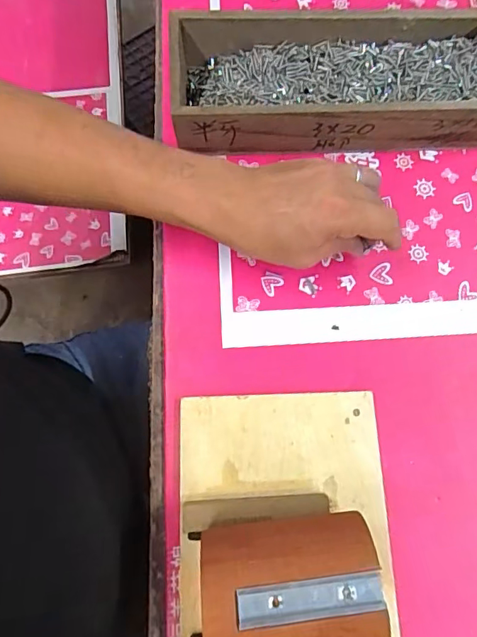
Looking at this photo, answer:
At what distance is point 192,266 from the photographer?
40.4cm

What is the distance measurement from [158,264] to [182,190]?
0.336ft

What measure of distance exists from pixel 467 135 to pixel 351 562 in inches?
13.65

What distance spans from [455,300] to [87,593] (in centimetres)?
32.9

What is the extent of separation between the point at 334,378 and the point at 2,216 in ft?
1.79

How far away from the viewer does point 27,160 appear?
31.1 cm

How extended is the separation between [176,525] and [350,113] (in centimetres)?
33.2

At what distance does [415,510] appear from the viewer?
359 millimetres

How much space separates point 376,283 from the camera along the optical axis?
1.301 ft

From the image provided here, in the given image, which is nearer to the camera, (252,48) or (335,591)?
(335,591)

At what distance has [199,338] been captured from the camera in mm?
389

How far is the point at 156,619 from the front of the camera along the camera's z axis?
35.0cm

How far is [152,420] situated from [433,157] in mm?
334

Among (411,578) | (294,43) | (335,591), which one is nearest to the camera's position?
(335,591)

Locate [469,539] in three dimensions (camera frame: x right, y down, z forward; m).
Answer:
(0.167, 0.157, 0.353)

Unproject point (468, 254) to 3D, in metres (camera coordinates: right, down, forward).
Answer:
(0.199, -0.057, 0.402)

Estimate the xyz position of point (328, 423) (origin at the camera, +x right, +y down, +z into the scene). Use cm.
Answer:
(6.9, 7.6, 36.6)

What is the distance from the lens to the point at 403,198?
412 millimetres

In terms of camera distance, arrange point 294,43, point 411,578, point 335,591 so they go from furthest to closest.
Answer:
point 294,43 > point 411,578 > point 335,591

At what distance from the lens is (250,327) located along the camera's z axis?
1.278ft

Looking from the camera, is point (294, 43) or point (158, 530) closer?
point (158, 530)

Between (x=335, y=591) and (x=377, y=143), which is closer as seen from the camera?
(x=335, y=591)

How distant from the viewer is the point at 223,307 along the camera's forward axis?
389 mm
